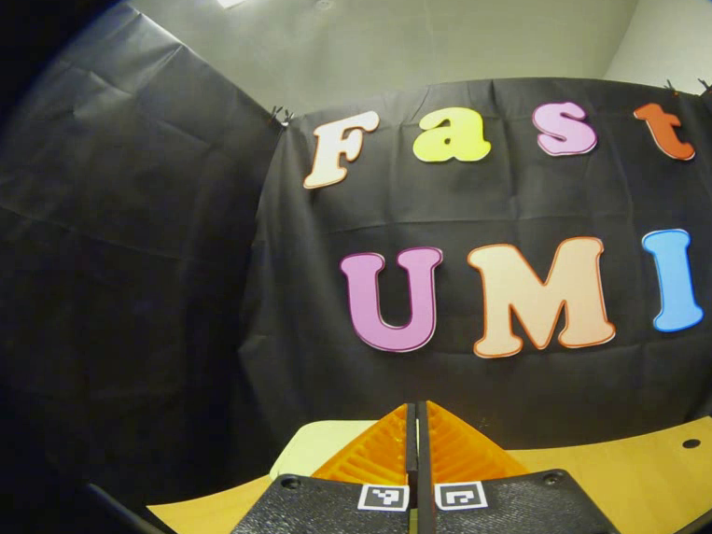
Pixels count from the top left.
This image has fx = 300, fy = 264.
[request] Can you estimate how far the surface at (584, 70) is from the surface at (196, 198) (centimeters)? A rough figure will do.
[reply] 270 centimetres.
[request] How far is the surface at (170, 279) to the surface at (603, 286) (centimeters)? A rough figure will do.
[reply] 102 centimetres.
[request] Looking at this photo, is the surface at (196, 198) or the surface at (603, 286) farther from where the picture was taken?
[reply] The surface at (196, 198).
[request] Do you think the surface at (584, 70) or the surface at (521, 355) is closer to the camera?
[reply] The surface at (521, 355).
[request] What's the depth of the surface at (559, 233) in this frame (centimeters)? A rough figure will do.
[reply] 57 centimetres.
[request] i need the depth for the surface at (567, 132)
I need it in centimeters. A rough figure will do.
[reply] 60 centimetres.
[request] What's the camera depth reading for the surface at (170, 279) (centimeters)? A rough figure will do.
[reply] 63 centimetres.
